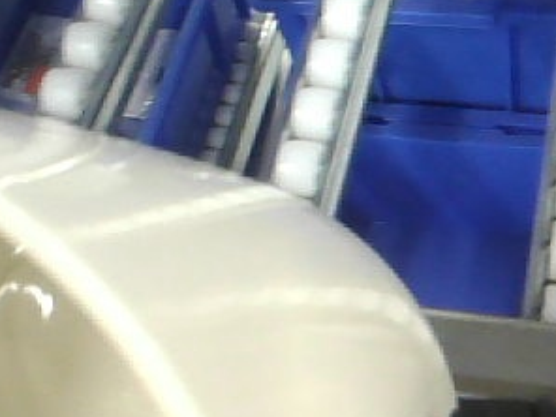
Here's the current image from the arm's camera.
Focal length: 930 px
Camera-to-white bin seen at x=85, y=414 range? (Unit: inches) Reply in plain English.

Its depth is about 7 inches.

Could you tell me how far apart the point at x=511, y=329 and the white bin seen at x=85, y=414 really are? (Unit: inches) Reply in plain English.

It's about 12 inches.

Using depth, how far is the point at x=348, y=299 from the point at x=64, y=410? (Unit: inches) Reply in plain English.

Looks like 3 inches.

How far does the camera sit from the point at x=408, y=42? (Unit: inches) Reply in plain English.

The camera is 34 inches from the point at x=408, y=42.

